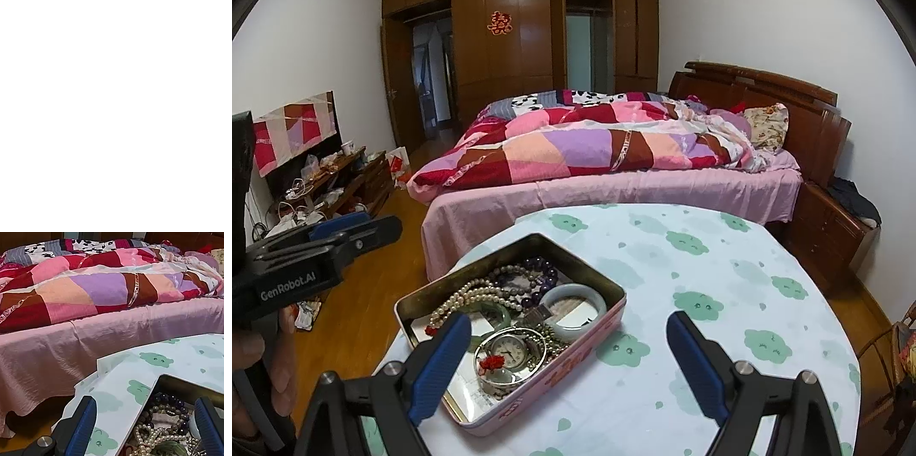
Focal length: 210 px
d(the surface at (152, 335), the surface at (114, 403)): 727 mm
distance camera to the surface at (152, 335): 993 mm
range the surface at (188, 385) to the surface at (7, 265): 1530 mm
